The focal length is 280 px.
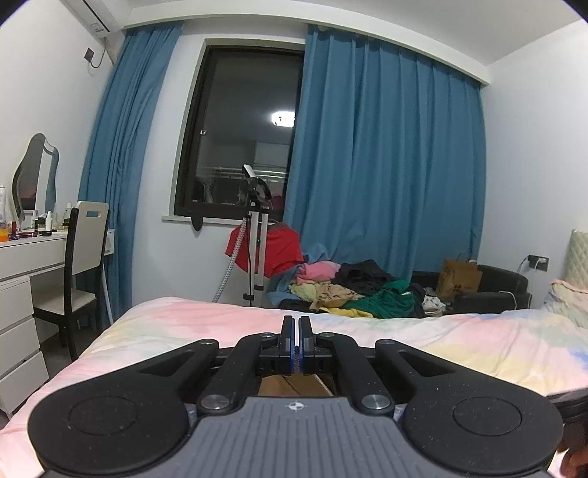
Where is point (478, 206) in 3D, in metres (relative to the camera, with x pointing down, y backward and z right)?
(-0.415, -1.869, 1.492)

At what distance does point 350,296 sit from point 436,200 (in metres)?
1.079

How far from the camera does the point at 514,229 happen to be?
1.521m

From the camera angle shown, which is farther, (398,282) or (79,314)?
(398,282)

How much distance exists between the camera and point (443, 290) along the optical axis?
1.698m

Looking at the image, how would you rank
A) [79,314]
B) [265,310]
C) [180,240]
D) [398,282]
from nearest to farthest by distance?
[265,310]
[79,314]
[398,282]
[180,240]

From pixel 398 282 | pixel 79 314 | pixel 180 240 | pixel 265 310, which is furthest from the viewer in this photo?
pixel 180 240

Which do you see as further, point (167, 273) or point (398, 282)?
point (167, 273)

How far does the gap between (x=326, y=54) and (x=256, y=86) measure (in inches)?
22.75

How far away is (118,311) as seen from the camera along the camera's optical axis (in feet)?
5.270

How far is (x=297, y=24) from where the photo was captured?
154.5 centimetres

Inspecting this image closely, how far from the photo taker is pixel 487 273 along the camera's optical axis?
1599 mm

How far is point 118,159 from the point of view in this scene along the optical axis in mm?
1492

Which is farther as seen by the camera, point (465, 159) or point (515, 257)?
point (465, 159)

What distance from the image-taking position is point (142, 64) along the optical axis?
1.398m

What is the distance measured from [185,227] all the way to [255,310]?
1217mm

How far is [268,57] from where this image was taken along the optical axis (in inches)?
68.25

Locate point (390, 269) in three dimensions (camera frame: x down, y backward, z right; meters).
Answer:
(0.086, -1.835, 0.655)

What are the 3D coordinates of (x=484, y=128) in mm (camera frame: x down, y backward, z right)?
(-1124, -1791, 1648)

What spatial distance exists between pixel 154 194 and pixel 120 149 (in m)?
0.423

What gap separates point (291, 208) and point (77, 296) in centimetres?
137.9

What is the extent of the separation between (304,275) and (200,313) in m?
0.945

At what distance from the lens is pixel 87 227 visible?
101.2 centimetres
